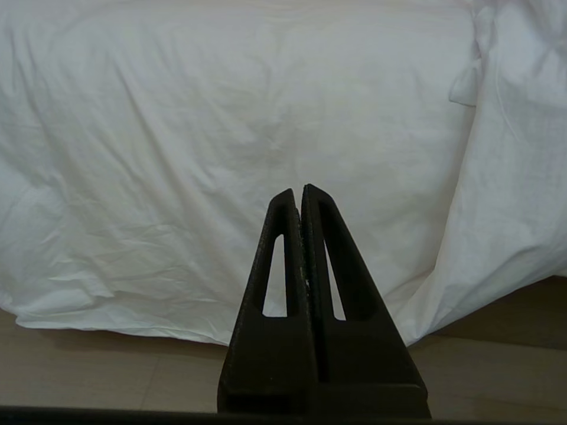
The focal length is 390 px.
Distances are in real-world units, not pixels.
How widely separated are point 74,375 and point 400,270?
644 millimetres

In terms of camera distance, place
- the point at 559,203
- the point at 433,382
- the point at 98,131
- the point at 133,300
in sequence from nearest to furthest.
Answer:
the point at 559,203
the point at 98,131
the point at 133,300
the point at 433,382

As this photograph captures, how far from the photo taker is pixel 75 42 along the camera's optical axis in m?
0.486

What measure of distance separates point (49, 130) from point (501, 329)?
0.885m

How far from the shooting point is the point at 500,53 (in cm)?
42.2

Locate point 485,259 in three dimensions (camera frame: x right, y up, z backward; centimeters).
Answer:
(21.7, -5.1, -42.1)

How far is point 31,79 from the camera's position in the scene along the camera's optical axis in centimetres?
47.9

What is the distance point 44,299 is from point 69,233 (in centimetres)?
12.2

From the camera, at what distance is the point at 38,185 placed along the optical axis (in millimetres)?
524

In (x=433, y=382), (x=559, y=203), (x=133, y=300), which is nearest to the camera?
(x=559, y=203)

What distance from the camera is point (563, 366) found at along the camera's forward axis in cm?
78.0

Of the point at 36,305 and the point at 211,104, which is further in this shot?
the point at 36,305

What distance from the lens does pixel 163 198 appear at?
48.3 cm

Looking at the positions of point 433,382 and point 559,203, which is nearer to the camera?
point 559,203

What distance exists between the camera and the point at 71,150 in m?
0.484

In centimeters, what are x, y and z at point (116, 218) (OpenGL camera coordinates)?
(-22.3, -0.8, -49.8)

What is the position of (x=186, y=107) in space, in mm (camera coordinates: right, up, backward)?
(-121, 130, -470)

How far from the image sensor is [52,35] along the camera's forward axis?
490 mm

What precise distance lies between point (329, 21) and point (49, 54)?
36.4 centimetres

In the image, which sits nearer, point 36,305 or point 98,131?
point 98,131

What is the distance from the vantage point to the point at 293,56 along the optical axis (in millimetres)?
477

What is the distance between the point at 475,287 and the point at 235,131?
32.5cm

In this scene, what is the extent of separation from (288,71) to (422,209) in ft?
0.768
